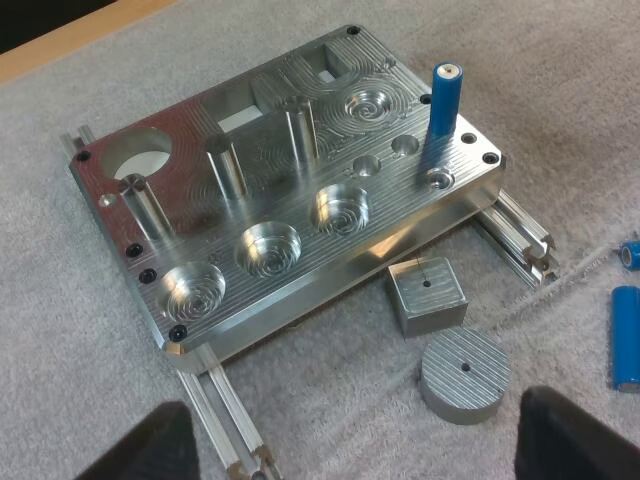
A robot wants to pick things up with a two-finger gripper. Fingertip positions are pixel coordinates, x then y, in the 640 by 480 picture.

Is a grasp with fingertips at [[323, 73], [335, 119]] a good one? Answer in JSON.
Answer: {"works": false, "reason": "misses"}

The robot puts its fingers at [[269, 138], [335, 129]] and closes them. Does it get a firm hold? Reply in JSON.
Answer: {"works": true}

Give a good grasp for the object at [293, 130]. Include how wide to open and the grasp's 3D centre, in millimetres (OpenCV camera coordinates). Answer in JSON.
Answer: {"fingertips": [[275, 139], [331, 137]], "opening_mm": 36, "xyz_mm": [-19, -74, 398]}

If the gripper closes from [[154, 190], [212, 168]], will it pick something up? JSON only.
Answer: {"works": false, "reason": "finger_hits_object"}

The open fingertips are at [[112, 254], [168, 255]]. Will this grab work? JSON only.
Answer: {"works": false, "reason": "misses"}

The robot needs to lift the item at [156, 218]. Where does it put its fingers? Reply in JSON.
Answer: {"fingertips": [[119, 230], [179, 201]]}

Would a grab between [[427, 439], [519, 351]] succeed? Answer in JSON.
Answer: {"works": true}

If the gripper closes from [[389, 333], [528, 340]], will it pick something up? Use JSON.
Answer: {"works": false, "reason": "slips"}

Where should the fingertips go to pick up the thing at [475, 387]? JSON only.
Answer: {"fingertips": [[404, 364], [522, 400]]}

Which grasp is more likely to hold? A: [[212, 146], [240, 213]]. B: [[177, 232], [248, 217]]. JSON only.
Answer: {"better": "A", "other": "misses"}

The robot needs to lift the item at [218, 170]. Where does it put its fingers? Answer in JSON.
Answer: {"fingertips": [[201, 185], [257, 169]]}

